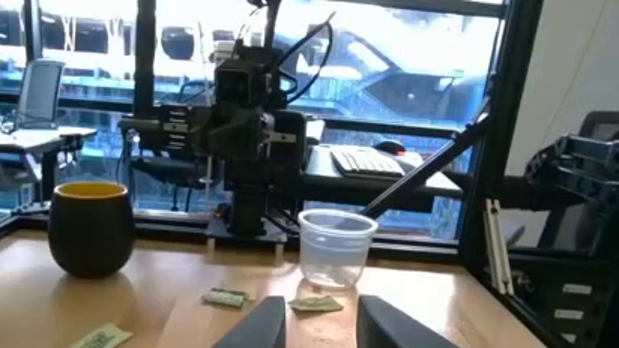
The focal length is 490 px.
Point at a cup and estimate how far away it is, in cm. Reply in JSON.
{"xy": [90, 209], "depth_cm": 57.0}
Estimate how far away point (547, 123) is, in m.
2.732
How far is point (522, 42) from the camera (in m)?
0.670
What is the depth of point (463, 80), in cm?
329.0
